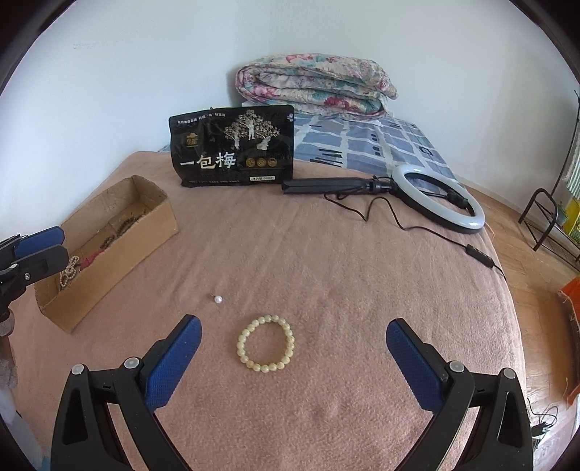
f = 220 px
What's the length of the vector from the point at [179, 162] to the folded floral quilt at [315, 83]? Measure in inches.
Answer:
31.1 inches
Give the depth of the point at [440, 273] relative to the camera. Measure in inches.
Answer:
10.9 inches
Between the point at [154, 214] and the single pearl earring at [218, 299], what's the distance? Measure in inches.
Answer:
5.7 inches
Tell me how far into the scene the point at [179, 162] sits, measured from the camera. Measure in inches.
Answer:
14.3 inches
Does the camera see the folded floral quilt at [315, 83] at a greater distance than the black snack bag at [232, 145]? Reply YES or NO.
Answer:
YES
